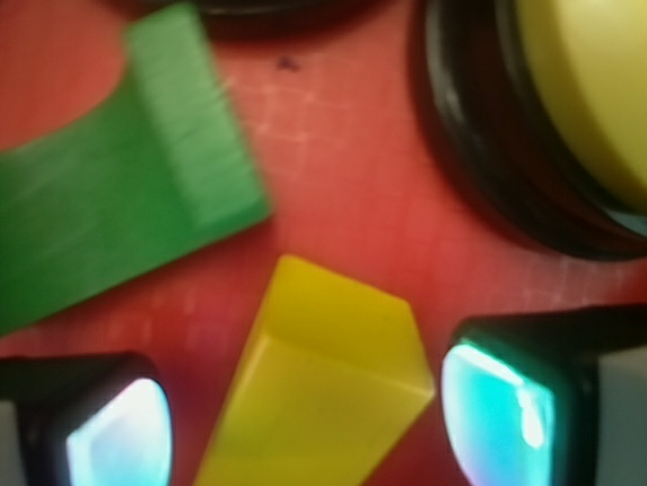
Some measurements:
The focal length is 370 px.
So is the yellow wedge at (320,395) further from the camera than 0.08 m, would you say?
[A] No [B] Yes
=> [A] No
What is the depth value of point (38,10)?
[A] 0.034 m [B] 0.139 m [C] 0.017 m [D] 0.068 m
=> [D] 0.068 m
distance camera point (142,146)
[A] 0.026 m [B] 0.067 m [C] 0.041 m
=> [B] 0.067 m
Give me the depth of point (64,190).
[A] 0.132 m [B] 0.187 m [C] 0.066 m [D] 0.094 m
=> [C] 0.066 m
Find the depth of the green block at (105,214).
[A] 0.141 m [B] 0.066 m [C] 0.031 m [D] 0.299 m
=> [B] 0.066 m
